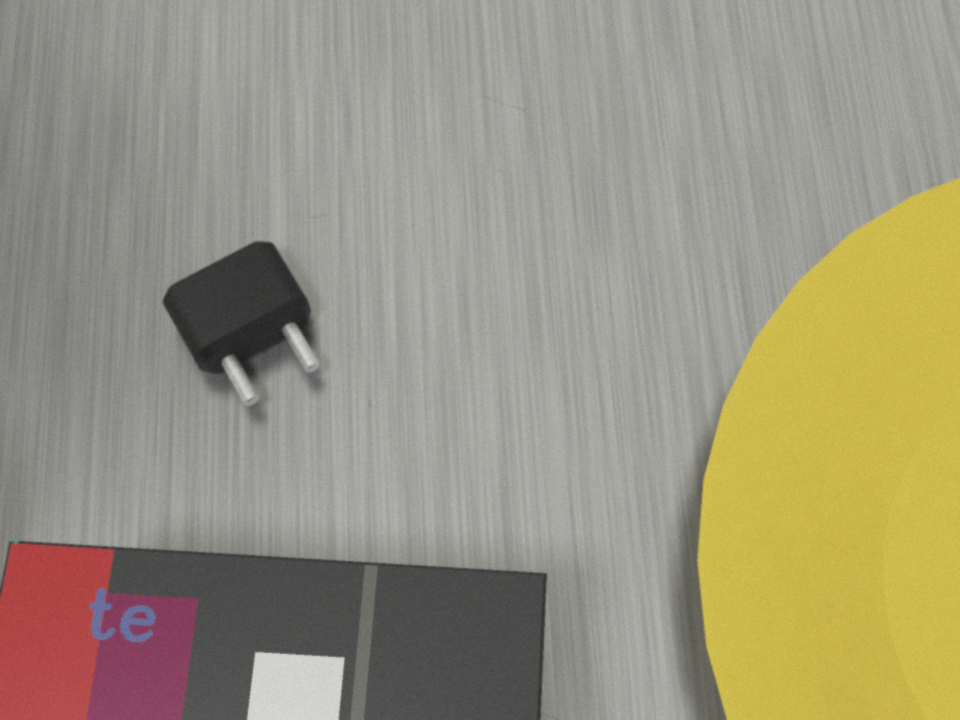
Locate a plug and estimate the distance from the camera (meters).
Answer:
[240, 312], 0.368 meters

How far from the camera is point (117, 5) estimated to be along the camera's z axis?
42.6 cm

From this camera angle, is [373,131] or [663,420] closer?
[663,420]

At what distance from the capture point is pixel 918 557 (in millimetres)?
357

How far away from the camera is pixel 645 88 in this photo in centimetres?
41.4

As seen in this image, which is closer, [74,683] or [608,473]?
[74,683]

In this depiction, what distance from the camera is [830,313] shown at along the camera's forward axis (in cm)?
36.5

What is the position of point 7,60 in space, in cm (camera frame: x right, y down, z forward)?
(-14.7, -9.3, 41.8)

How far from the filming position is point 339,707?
10.92 inches

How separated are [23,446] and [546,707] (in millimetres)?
160

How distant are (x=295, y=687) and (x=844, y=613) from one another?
14.9 centimetres

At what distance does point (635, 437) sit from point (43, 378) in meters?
0.168

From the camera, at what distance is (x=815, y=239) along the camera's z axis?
1.297 feet

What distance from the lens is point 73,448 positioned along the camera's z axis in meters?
0.372

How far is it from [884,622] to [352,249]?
181mm

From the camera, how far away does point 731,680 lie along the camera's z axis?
32.6 cm

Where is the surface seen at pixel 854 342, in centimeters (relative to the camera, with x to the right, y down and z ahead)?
(10.3, -0.5, 36.7)

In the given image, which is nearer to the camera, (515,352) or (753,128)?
(515,352)
